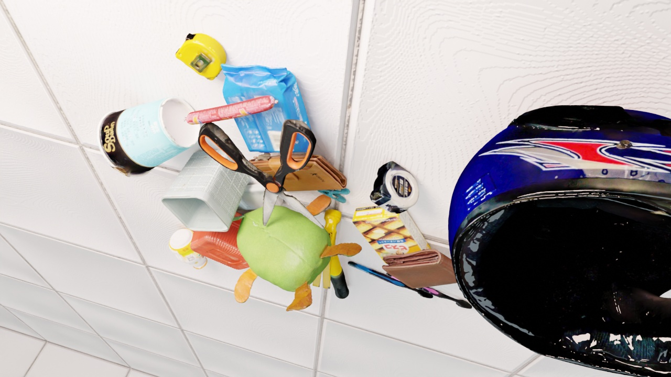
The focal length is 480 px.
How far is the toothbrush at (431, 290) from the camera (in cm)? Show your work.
Edge pixels: (390, 278), (471, 307)
Physical size parallel to the image plane ≈ 17.4 cm
Size in pixels = √((471 − 390)² + (307 − 278)²) = 86 px
Distance from the camera = focal length × physical size / size in pixels = 480 × 17.4 / 86 = 97.1 cm
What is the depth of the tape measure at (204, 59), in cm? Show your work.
Edge pixels: (182, 44), (221, 70)
Physical size parallel to the image plane ≈ 6.1 cm
Size in pixels = √((221 − 182)² + (70 − 44)²) = 47 px
Distance from the camera = focal length × physical size / size in pixels = 480 × 6.1 / 47 = 62.3 cm
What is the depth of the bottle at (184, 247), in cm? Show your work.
Edge pixels: (179, 229), (199, 269)
Physical size parallel to the image plane ≈ 10.0 cm
Size in pixels = √((199 − 179)² + (269 − 229)²) = 45 px
Distance from the camera = focal length × physical size / size in pixels = 480 × 10.0 / 45 = 106.7 cm
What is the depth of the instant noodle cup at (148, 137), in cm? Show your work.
Edge pixels: (101, 150), (198, 125)
Physical size parallel to the image plane ≈ 15.1 cm
Size in pixels = √((198 − 101)² + (150 − 125)²) = 100 px
Distance from the camera = focal length × physical size / size in pixels = 480 × 15.1 / 100 = 72.5 cm
